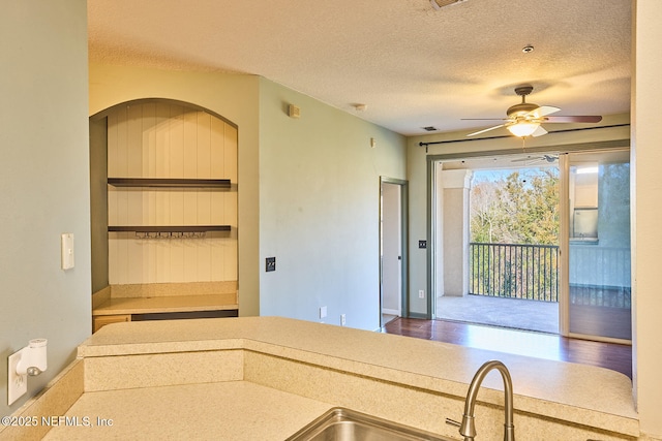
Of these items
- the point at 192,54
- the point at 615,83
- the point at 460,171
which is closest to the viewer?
the point at 192,54

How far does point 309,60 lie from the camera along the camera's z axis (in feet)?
9.62

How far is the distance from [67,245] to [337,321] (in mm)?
3207

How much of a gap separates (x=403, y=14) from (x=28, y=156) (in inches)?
76.4

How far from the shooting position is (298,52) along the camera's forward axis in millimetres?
2779

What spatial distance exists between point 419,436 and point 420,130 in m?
4.81

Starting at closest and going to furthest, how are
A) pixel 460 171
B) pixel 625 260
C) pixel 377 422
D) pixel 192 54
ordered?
pixel 377 422, pixel 192 54, pixel 625 260, pixel 460 171

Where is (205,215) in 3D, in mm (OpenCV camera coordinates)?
(-1077, -44, 3494)

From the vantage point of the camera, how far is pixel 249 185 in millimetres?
3193

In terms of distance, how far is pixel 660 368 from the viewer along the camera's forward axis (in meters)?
0.86

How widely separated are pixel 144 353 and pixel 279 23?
1895 mm

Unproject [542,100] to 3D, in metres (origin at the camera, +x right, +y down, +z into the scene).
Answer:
(2.11, -1.20, 4.06)

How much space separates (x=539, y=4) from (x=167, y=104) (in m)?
2.78

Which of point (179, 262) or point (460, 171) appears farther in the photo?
point (460, 171)

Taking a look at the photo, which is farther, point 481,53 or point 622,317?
point 622,317

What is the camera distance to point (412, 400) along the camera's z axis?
46.3 inches

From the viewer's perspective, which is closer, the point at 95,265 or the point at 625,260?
the point at 95,265

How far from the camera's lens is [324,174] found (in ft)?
13.4

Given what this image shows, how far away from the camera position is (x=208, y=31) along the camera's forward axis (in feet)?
8.05

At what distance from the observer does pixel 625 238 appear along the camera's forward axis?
15.0ft

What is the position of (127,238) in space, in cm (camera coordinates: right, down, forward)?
(-168, 15, 337)

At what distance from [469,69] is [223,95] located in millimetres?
1901

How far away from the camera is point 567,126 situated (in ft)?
15.9
